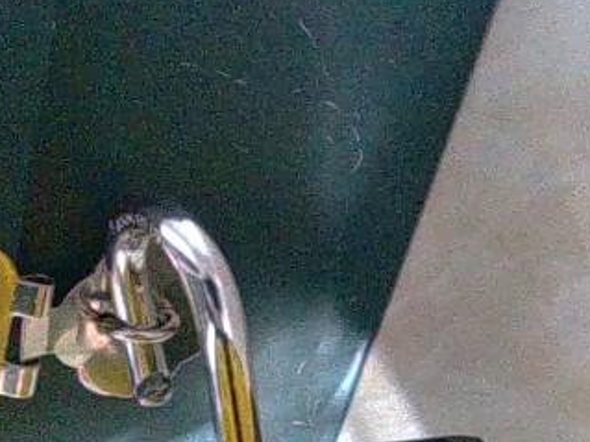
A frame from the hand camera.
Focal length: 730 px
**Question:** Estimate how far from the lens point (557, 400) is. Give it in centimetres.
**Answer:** 9.1 centimetres

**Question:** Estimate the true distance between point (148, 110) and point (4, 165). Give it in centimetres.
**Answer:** 1.7 centimetres

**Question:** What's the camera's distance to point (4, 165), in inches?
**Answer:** 2.8 inches

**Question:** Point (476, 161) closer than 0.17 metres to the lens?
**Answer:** yep

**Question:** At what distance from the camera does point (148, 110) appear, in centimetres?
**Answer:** 8.0 centimetres

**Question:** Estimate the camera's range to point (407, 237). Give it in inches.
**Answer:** 4.5 inches

